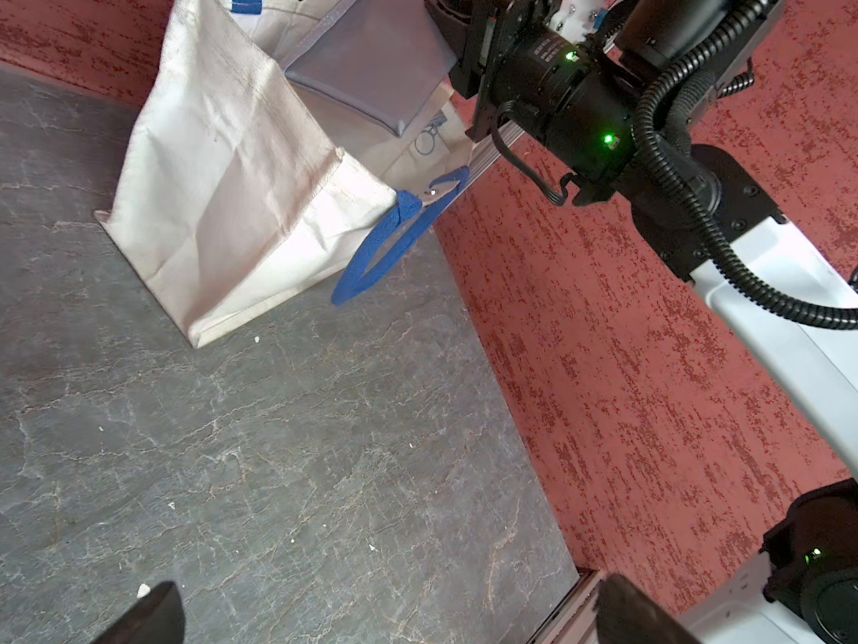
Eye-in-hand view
Along the gripper's own axes, the bag at (219, 197) is offset from the fingertips by 14cm to the left, 4cm up and 30cm forward.
